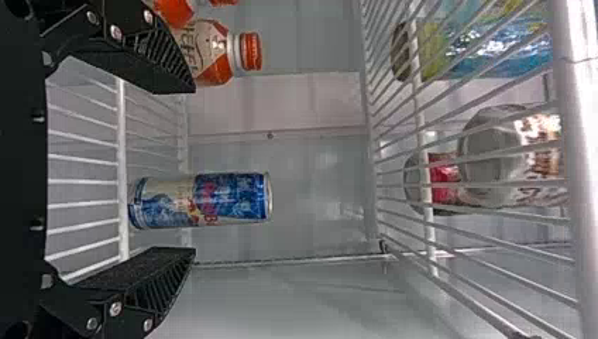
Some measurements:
Pixel (536,57) has a depth from the camera of 30 centimetres.
Pixel (310,264) lies at roughly 41 centimetres from the camera.
Of pixel (495,109) and pixel (361,246), nearest the camera position is pixel (495,109).
